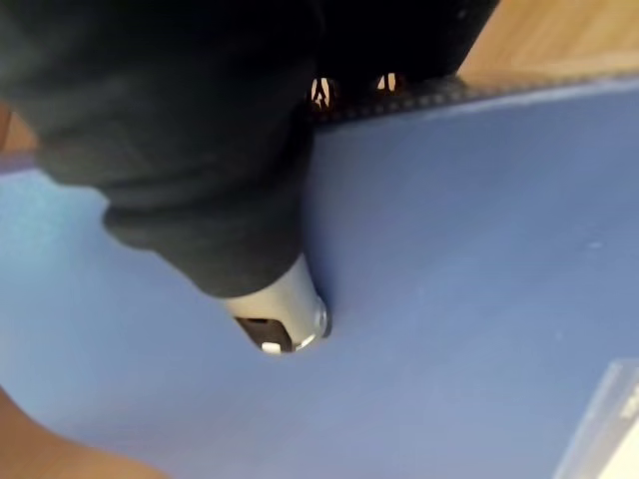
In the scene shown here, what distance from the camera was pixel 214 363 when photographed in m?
0.113

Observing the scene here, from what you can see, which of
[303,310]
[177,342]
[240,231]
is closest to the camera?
[240,231]

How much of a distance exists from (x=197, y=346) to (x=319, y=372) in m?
0.045

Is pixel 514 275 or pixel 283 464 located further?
pixel 283 464

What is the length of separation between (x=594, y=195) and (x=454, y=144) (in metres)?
0.037

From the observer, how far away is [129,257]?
0.090 metres

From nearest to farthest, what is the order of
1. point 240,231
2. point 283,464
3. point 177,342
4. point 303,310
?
point 240,231 → point 303,310 → point 177,342 → point 283,464

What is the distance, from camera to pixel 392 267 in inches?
3.39

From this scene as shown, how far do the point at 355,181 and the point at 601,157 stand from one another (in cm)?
5.5

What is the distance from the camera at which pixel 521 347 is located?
9.9cm

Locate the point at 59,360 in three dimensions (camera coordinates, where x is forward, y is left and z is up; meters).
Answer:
(0.118, 0.099, -0.044)

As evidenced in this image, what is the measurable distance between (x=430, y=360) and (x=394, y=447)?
0.059 metres

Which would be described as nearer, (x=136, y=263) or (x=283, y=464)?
(x=136, y=263)

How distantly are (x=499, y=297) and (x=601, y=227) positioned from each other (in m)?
0.030

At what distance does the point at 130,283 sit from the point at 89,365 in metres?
0.052

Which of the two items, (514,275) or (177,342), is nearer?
(514,275)

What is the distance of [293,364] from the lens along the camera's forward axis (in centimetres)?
11.0

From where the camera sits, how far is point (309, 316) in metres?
0.082

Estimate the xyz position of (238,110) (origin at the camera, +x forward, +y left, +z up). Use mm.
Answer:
(44, 11, 21)

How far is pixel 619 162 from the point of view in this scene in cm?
6.8

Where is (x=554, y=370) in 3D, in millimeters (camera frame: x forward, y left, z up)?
(103, -84, -42)

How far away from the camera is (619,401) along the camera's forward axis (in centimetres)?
10.9

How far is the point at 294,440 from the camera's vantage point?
13.7 cm
